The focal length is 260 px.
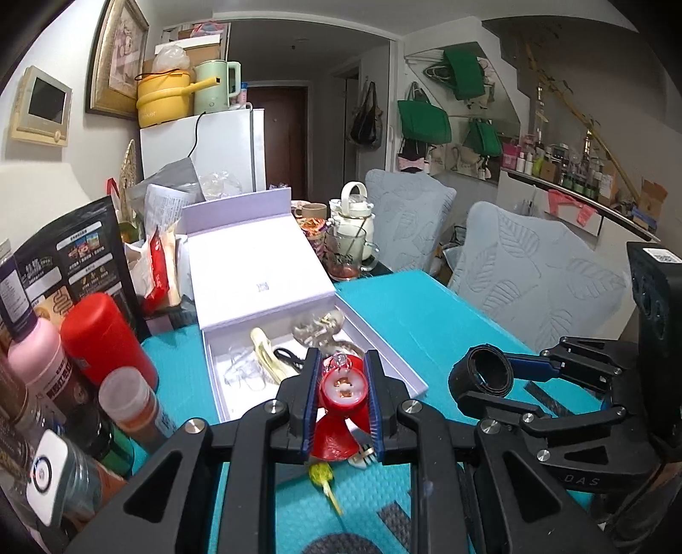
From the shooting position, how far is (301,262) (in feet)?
1.466

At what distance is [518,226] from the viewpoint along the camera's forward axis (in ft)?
1.662

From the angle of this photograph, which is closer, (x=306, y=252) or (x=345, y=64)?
(x=306, y=252)

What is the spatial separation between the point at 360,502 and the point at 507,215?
2.108 ft

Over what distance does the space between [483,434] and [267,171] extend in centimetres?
402.3

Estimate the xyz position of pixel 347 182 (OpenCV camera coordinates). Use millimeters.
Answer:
(94, -1282, 2979)

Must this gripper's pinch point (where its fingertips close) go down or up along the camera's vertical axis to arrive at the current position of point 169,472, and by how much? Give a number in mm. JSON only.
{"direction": "down", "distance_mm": 16}

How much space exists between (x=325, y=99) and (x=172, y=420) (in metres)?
3.758

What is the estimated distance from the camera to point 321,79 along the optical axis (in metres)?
2.767

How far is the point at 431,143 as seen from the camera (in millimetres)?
1722

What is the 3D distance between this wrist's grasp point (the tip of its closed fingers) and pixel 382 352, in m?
0.222

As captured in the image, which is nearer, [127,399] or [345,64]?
[127,399]

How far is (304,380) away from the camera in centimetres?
9.2

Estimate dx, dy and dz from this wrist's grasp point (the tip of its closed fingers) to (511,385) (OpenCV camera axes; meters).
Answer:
(0.113, 0.029, 0.005)

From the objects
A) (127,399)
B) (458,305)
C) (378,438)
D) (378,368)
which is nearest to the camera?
(378,438)

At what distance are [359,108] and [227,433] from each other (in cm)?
257.0

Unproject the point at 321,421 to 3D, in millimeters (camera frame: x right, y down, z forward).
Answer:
(-8, 58, 104)

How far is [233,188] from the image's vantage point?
2.300 feet

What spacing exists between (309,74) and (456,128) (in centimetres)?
232.5

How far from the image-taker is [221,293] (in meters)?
0.375

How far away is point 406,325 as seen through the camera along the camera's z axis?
44.1cm

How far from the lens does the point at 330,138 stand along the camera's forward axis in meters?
3.010

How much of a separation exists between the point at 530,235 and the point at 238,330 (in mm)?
640

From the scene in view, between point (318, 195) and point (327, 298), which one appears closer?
point (327, 298)

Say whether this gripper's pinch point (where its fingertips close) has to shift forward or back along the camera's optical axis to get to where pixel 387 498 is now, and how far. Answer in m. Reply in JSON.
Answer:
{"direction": "forward", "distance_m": 0.071}

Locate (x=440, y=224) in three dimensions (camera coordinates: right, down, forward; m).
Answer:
(0.306, -0.192, 0.734)

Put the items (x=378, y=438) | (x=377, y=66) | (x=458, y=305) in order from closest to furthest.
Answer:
(x=378, y=438) → (x=458, y=305) → (x=377, y=66)
